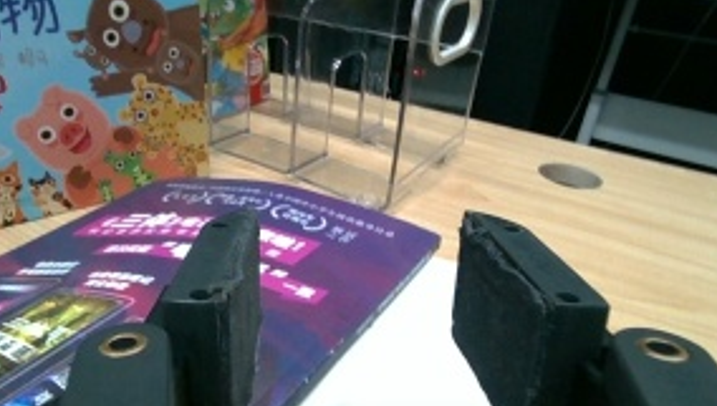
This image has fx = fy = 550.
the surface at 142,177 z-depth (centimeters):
34.9
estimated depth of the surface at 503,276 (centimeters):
9.1
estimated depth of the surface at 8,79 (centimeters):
27.2
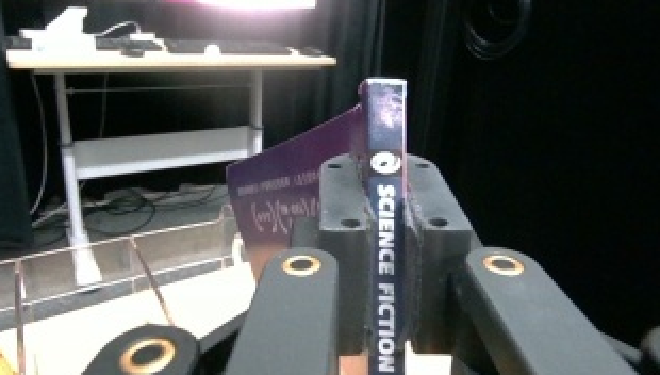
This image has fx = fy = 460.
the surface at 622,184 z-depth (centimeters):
120.5
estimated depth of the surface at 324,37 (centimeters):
239.3
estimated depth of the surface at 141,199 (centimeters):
213.2
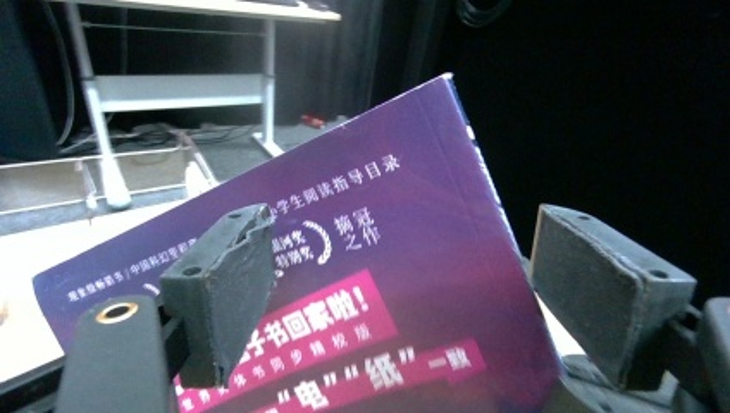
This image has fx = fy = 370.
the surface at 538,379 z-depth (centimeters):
10.9
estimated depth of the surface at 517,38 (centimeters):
124.7
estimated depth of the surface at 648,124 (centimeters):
99.3
